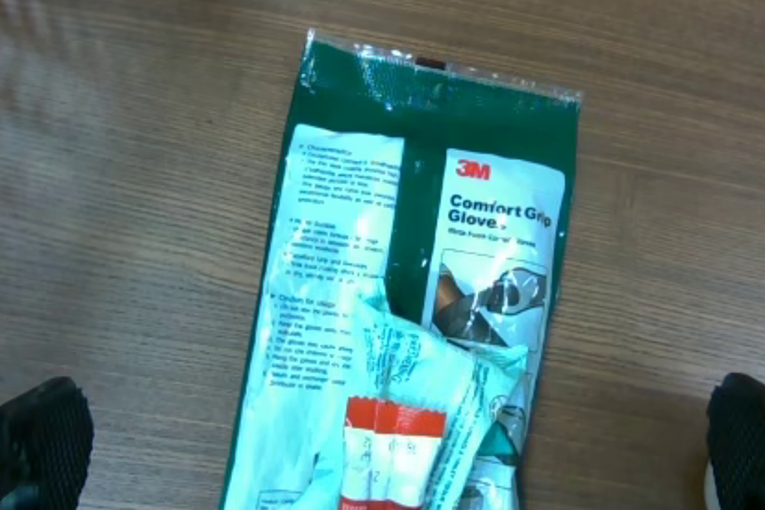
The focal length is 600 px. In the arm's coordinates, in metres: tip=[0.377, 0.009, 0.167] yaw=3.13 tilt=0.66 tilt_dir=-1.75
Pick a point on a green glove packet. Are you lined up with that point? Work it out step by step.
Green glove packet: at (430, 264)
Spot straight below the gripper: (356, 355)
Offset right in the image ≈ 0.033 m
Offset up in the image ≈ 0.037 m
Image right, in the arm's axes = (cos(yaw), sin(yaw)) = (cos(3.13), sin(3.13)) = (-1.000, 0.012)
Image up, in the arm's axes = (-sin(yaw), cos(yaw)) = (-0.012, -1.000)
Move = offset right × image right + offset up × image up = 0.033 × (-1.000, 0.012) + 0.037 × (-0.012, -1.000) = (-0.033, -0.037) m
New position = tip + move = (0.377, 0.009) + (-0.033, -0.037) = (0.344, -0.028) m
Length of the move = √((-0.033)² + (-0.037)²) = 0.050 m
Lined up (within 0.02 m)? 0.050 ≥ 0.02, so no
